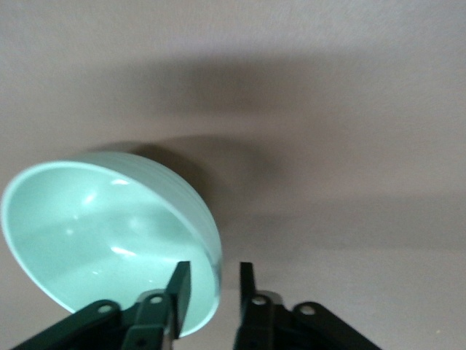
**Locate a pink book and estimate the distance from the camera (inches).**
Not found

**Give a pixel on a green bowl, and its distance along the optical axis in inches.**
(103, 233), 8 in

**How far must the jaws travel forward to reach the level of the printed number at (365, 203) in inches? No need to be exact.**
Not found

